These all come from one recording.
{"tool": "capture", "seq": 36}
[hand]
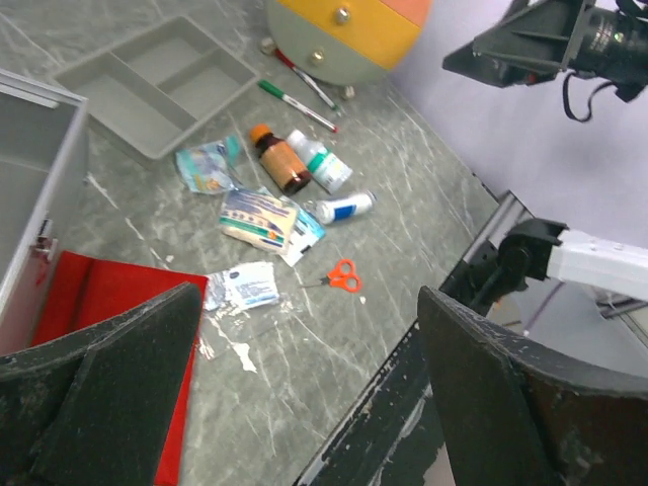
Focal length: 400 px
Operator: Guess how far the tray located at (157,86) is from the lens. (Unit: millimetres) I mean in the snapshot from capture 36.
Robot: 494 mm.
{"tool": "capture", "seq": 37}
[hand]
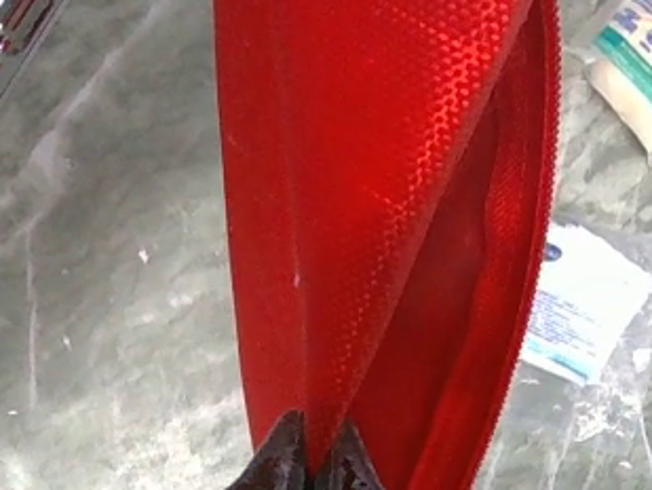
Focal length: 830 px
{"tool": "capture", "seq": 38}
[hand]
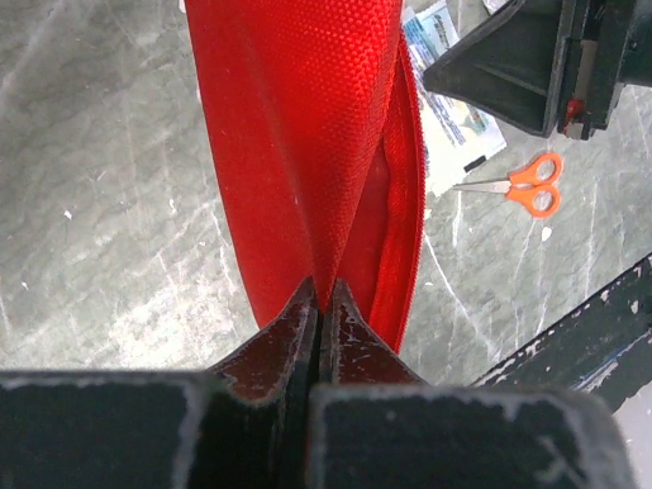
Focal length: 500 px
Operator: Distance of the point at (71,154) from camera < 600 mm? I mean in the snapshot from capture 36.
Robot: Yes.
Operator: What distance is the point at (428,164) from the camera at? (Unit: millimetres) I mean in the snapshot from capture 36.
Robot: That's 738 mm.
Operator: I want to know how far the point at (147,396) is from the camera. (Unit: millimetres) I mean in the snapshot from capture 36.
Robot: Roughly 108 mm from the viewpoint.
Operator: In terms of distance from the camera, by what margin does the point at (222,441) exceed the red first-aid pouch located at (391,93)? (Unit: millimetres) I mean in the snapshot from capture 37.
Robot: My estimate is 180 mm.
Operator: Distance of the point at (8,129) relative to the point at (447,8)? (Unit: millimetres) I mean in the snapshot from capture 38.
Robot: Around 240 mm, point to point.
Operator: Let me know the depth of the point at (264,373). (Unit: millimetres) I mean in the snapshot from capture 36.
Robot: It's about 418 mm away.
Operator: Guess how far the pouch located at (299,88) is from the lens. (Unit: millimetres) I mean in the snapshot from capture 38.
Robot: The depth is 110 mm.
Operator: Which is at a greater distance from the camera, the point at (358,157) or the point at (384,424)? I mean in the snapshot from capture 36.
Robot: The point at (358,157), it's more distant.
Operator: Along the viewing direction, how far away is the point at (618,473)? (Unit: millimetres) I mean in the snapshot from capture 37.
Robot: It's about 332 mm away.
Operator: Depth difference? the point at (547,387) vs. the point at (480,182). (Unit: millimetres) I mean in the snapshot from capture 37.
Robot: Just about 167 mm.
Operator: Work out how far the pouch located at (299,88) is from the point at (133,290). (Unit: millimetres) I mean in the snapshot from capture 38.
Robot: My estimate is 182 mm.
